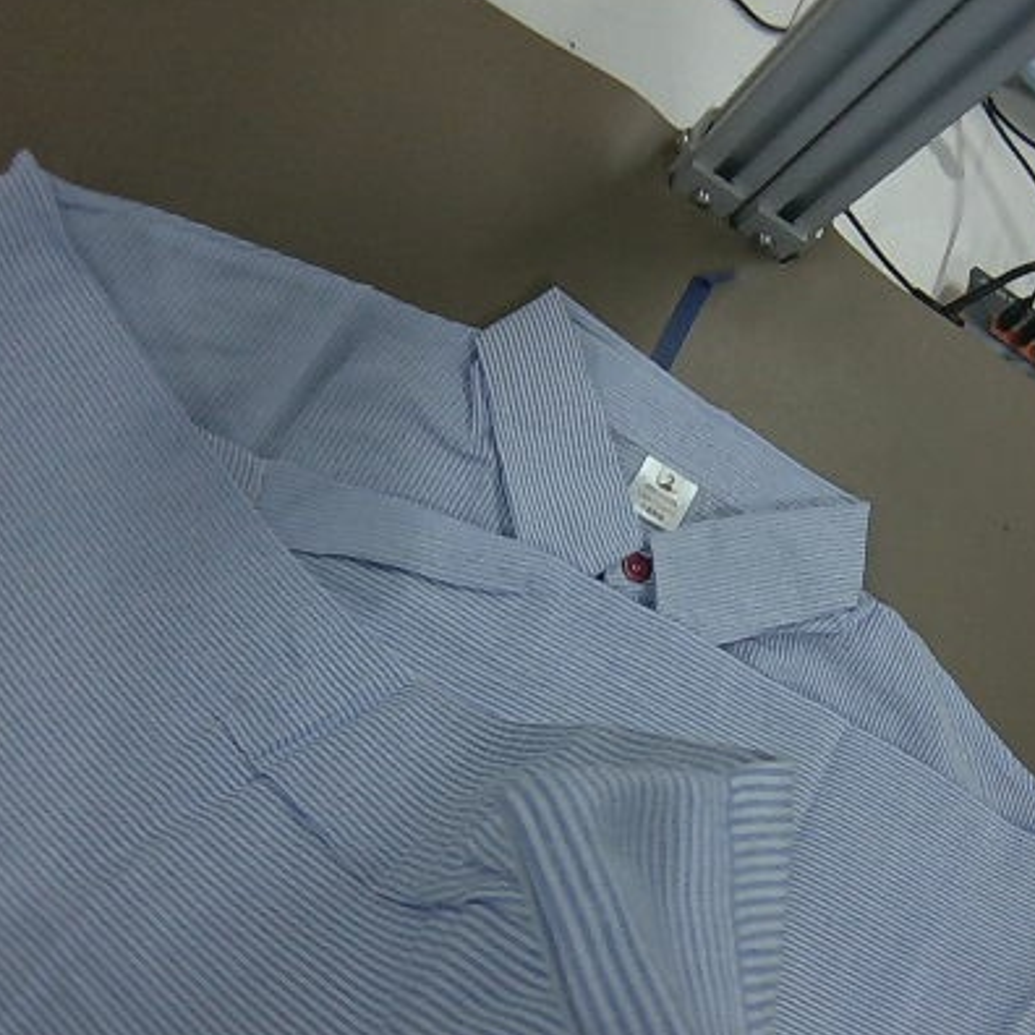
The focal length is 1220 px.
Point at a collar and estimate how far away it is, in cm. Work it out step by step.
Position in the image: (769, 565)
Endpoints: (479, 372), (824, 613)
Size in pixels = sqrt((824 - 479)^2 + (613 - 372)^2) = 421 px
True size: about 17.2 cm
Distance from the camera = focal length * true size / size in pixels = 1220 * 17.2 / 421 = 49.8 cm
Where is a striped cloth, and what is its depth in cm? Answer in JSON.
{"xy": [184, 516], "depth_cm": 41.7}
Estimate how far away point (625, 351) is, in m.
0.500
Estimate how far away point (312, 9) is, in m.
0.471
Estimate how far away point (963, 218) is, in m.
0.731
